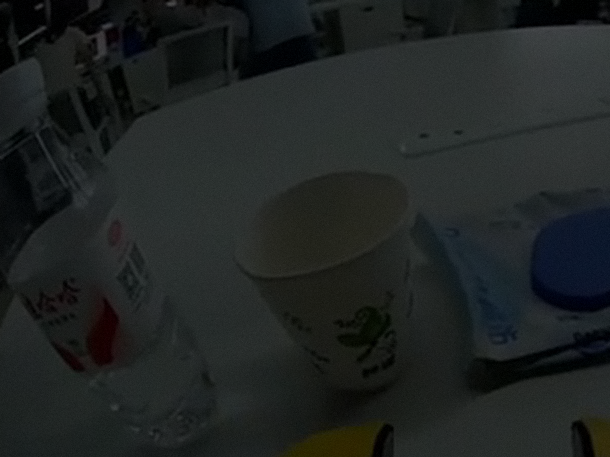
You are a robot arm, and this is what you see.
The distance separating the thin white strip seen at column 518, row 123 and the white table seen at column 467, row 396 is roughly 32.5 cm.
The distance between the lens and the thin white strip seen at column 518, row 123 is 39.4 cm.
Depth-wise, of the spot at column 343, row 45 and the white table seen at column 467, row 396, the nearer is the white table seen at column 467, row 396.
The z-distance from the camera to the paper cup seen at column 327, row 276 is 14.6 cm.
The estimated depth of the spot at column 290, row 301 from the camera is 15.5 cm.
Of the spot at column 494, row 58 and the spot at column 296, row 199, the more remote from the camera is the spot at column 494, row 58.
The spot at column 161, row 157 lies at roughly 58.9 cm from the camera.
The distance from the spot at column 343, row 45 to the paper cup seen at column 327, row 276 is 307.0 cm.
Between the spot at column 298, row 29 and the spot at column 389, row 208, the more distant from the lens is the spot at column 298, row 29.
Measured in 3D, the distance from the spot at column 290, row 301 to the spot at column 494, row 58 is 66.3 cm.
